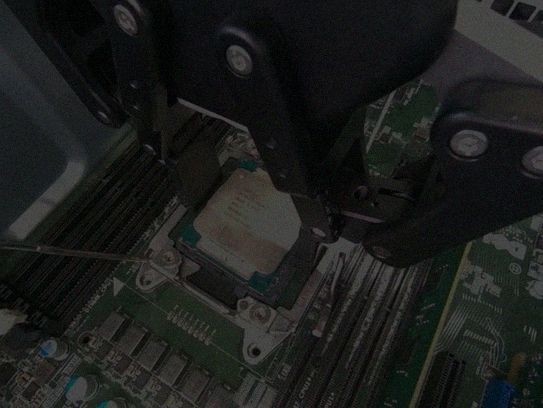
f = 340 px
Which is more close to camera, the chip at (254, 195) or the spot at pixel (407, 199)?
The spot at pixel (407, 199)

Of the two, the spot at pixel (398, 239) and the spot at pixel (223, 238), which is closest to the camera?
The spot at pixel (398, 239)

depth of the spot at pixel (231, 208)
Roughly 0.150 m

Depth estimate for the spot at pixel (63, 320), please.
Roughly 0.139 m

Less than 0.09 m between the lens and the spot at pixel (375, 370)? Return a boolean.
False

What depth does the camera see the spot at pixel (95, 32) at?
Roughly 0.094 m

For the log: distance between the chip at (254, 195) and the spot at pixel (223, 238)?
Roughly 0.024 m

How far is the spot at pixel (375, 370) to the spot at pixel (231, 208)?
Roughly 0.089 m

